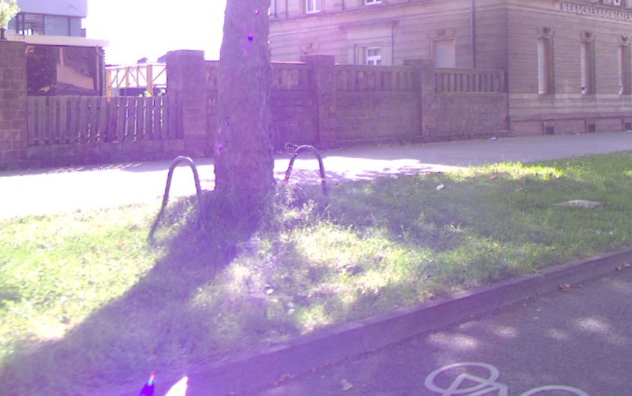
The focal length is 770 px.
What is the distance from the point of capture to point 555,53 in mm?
30922

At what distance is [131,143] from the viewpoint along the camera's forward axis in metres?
17.1

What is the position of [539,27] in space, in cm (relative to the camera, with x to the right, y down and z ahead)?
(841, -624, 2988)

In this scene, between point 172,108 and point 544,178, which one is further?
point 172,108

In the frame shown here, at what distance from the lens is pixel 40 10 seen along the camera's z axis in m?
50.3

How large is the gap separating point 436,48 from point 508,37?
3252 millimetres

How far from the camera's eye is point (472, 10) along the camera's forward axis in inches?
1155

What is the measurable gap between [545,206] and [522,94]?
65.4 ft

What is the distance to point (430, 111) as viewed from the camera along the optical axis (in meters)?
25.1

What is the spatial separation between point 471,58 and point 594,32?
256 inches

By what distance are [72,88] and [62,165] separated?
8.02 feet

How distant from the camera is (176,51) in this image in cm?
1815

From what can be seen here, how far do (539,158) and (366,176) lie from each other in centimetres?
558

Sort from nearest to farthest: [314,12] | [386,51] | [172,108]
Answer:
[172,108], [386,51], [314,12]

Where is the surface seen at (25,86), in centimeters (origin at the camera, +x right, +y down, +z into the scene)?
(-650, -233, 1655)

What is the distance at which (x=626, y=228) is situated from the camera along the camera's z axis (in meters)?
8.32

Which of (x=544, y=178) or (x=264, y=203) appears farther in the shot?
(x=544, y=178)

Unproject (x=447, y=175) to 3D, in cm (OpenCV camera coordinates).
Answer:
(232, -43, 1436)

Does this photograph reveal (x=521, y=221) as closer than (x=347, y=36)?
Yes

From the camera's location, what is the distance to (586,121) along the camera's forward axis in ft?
107

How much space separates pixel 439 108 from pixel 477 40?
5.09 meters

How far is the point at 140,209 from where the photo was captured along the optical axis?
9137mm

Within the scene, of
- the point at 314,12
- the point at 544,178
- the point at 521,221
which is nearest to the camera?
the point at 521,221
